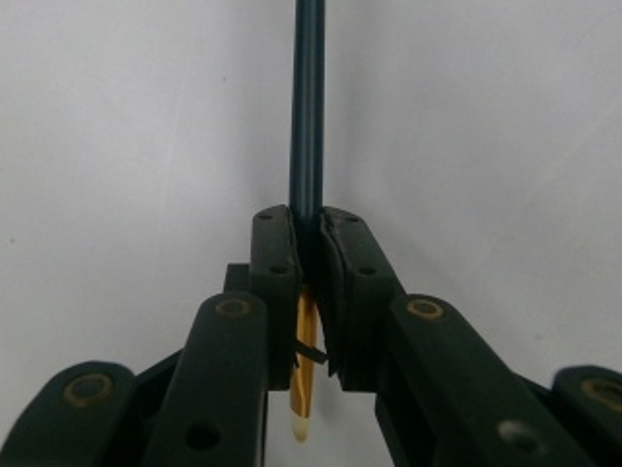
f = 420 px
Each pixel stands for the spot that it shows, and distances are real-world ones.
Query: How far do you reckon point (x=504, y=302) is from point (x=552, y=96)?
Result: About 60 millimeters
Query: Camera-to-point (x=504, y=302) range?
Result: About 128 millimeters
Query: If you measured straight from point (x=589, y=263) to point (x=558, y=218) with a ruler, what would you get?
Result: About 16 millimeters
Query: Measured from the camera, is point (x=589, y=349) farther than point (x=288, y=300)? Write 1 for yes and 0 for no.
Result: 1
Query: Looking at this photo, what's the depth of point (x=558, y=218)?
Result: About 128 millimeters
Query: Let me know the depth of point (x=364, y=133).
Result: About 125 millimeters
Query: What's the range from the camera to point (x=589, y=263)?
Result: About 128 millimeters
